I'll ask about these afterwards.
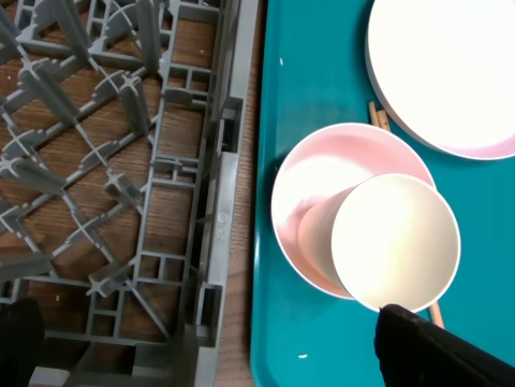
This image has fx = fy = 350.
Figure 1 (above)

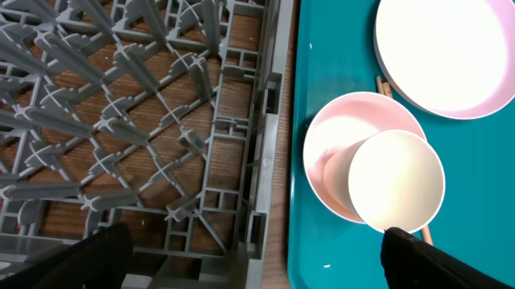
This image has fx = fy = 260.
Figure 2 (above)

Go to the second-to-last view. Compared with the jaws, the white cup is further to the right in the image.
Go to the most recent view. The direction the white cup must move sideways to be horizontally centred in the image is left.
